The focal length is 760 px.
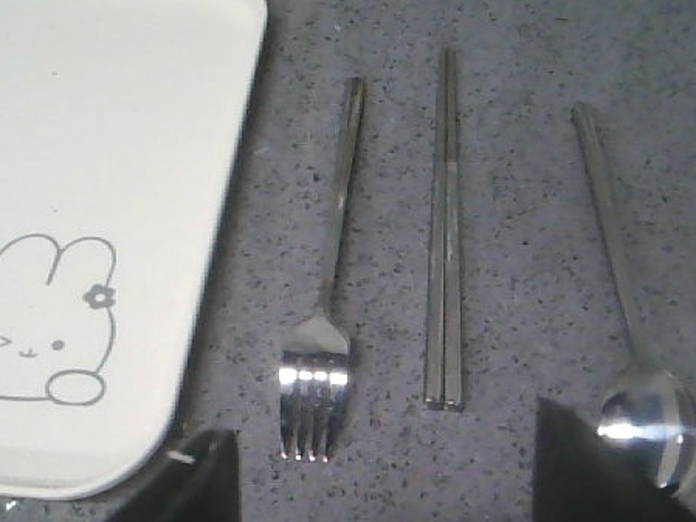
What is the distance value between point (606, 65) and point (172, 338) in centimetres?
24.3

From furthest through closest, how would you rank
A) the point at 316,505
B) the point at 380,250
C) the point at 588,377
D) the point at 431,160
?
the point at 431,160 → the point at 380,250 → the point at 588,377 → the point at 316,505

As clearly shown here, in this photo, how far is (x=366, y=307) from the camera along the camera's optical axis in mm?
298

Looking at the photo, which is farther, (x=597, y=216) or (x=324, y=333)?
(x=597, y=216)

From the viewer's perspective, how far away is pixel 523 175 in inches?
13.14

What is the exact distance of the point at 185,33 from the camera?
0.382m

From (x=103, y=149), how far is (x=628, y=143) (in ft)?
0.769

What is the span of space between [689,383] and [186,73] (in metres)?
0.258

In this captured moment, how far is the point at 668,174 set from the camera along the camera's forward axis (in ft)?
1.093

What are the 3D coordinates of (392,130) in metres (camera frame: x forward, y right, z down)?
(0.348, 0.021, -0.059)

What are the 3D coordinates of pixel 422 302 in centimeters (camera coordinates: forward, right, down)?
(29.9, 2.9, 1.6)

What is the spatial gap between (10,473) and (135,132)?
6.12 inches

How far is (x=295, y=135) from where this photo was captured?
0.347 meters

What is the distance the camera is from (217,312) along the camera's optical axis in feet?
0.976

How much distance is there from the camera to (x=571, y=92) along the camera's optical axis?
362mm

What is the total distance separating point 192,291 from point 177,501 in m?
0.214

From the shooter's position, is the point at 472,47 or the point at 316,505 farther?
the point at 472,47

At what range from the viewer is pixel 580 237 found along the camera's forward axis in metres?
0.315

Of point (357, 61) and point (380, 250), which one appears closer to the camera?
point (380, 250)

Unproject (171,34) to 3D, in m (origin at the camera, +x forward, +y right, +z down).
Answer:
(0.382, -0.087, -0.111)

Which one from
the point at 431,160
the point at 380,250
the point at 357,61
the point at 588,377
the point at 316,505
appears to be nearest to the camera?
the point at 316,505

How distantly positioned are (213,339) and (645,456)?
16.1 cm

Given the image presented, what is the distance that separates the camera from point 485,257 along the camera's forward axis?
31.0 centimetres
